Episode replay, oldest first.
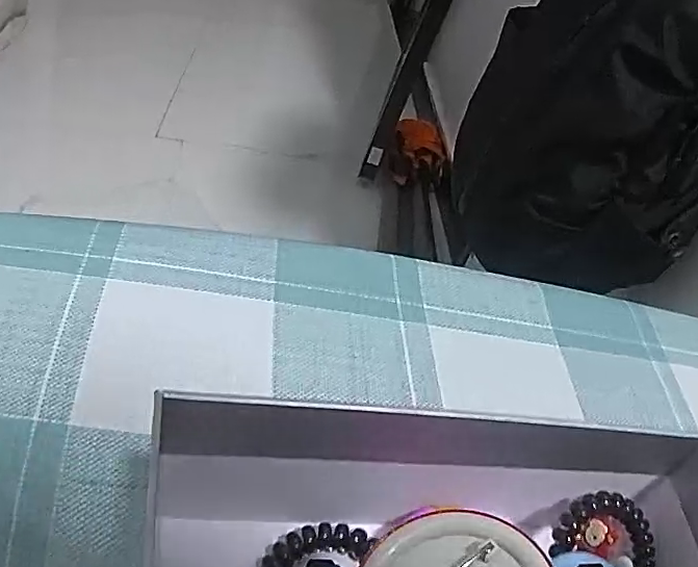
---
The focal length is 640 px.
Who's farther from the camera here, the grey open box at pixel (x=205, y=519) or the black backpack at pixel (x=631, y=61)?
The black backpack, it's more distant.
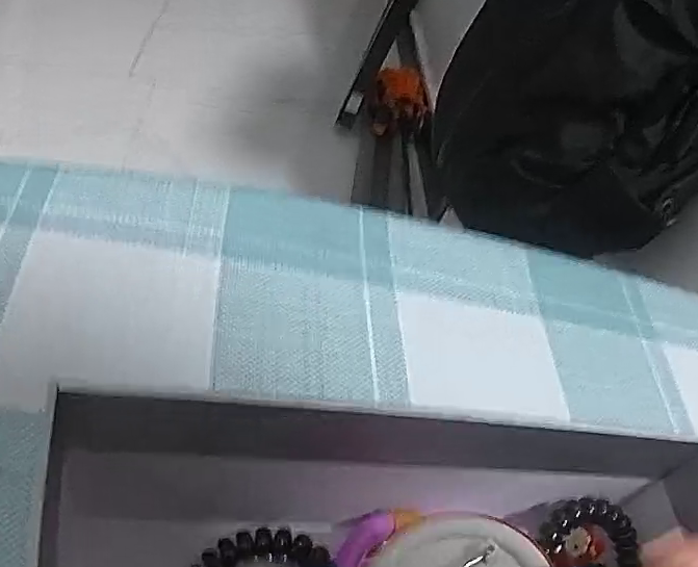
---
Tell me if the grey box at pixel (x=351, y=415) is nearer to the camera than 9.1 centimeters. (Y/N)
N.
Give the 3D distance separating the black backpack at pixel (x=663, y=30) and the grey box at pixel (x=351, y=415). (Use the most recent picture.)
roughly 36.3 centimeters
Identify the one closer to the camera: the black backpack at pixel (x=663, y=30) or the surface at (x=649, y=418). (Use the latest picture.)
Closer: the surface at (x=649, y=418)
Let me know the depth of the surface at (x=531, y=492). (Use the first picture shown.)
It's about 20.2 centimeters away.
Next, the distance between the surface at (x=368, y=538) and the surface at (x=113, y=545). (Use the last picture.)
The distance is about 7.0 centimeters.
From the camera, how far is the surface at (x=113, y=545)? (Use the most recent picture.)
Estimated at 15.4 centimeters.
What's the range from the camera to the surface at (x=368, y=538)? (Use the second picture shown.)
I'd estimate 16.0 centimeters.
